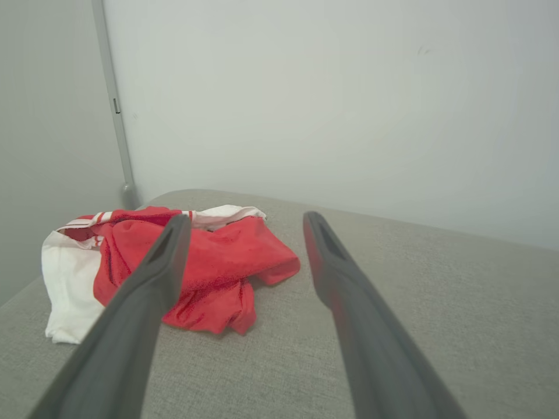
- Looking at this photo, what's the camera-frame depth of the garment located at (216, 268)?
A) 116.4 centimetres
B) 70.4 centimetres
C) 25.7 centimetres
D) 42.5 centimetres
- C)
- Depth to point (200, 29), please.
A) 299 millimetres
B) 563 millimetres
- B)
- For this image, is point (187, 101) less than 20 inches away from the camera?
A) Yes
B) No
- B)
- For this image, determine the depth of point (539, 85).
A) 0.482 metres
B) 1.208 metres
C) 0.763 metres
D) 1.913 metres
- A)
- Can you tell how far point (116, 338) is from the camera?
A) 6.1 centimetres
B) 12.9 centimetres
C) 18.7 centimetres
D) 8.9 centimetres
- A)
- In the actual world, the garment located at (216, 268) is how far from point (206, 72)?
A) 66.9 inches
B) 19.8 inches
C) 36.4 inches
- B)
